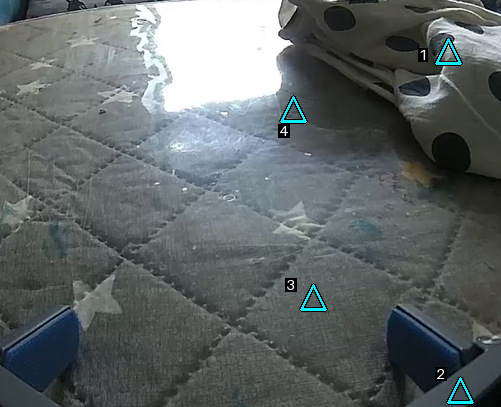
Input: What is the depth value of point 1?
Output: It's 24.8cm away.
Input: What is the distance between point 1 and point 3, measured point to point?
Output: Looks like 17.2cm.
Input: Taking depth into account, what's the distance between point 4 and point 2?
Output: Straight line: 22.6cm.
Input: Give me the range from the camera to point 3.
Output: Roughly 16.7cm from the viewpoint.
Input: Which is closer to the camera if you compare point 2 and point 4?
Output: Point 2 is the nearer one.
